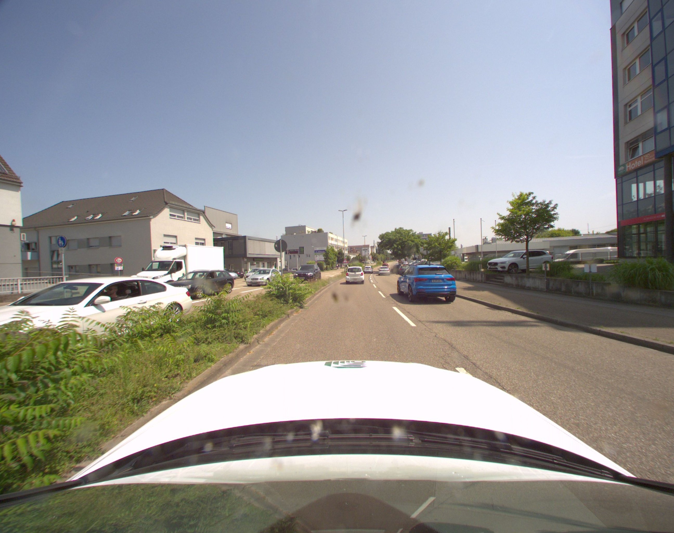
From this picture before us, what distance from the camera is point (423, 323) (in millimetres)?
6482

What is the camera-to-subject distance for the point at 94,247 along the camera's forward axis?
31.0 meters

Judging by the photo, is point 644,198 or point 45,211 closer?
point 644,198

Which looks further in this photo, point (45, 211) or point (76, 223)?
point (45, 211)

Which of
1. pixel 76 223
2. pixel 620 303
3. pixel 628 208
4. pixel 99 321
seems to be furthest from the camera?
pixel 76 223

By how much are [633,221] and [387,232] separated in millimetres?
39635

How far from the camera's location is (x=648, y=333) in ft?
16.0

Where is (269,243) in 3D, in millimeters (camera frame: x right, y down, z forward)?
(-15002, -4312, 52220)

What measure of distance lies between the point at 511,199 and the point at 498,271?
222 inches

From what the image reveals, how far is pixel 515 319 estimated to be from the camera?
22.4 ft

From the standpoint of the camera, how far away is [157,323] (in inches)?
162

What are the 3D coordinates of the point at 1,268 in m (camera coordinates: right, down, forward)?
(-24.40, 0.29, 18.07)

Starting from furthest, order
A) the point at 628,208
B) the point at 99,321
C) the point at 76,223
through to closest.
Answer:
the point at 76,223 → the point at 628,208 → the point at 99,321

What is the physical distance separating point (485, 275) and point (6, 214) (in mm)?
34916

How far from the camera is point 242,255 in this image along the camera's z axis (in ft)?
147

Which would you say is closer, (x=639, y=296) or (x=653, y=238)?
(x=639, y=296)

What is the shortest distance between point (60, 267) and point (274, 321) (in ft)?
147

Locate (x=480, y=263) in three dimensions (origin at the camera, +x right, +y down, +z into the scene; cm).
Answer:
(1135, -12, 2054)

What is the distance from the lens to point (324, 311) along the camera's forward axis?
871 cm

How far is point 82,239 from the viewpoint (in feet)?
102

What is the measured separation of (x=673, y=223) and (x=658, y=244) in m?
3.20

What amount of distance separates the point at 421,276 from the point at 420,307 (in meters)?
1.23

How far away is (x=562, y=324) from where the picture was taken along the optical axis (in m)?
6.21
